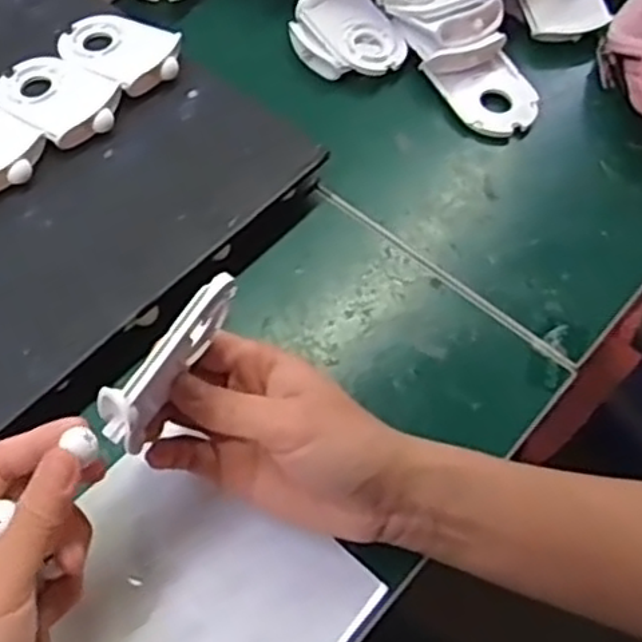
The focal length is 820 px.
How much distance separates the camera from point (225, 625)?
39.2 centimetres

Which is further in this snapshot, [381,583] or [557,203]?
[557,203]

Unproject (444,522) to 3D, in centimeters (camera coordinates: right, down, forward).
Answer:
(5.2, 8.6, 38.9)

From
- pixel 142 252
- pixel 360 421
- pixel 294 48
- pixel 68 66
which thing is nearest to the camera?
pixel 360 421

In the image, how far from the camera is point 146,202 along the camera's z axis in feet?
1.55

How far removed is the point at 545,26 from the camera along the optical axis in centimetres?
60.5

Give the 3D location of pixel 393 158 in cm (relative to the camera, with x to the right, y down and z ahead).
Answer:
(4.7, -11.0, 55.1)

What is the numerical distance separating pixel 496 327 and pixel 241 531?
18.7 centimetres

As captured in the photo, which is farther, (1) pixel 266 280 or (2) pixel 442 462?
(1) pixel 266 280

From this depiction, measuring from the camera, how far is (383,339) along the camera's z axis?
48.0cm

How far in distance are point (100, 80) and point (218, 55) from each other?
0.384 feet

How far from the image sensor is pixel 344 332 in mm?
481

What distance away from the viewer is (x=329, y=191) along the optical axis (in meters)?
0.53

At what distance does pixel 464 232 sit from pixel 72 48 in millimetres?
287

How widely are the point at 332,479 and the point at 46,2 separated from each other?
1.338ft

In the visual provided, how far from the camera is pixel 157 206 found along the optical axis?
47.3cm

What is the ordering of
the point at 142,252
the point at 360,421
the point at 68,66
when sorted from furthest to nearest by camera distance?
1. the point at 68,66
2. the point at 142,252
3. the point at 360,421

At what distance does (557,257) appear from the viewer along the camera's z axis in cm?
52.4

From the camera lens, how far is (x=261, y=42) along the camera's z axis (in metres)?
0.59

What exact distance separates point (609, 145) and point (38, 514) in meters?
0.43

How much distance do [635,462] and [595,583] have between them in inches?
32.90

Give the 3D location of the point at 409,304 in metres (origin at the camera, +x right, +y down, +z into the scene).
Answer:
(0.049, -0.012, 0.494)

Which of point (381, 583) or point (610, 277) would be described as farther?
point (610, 277)
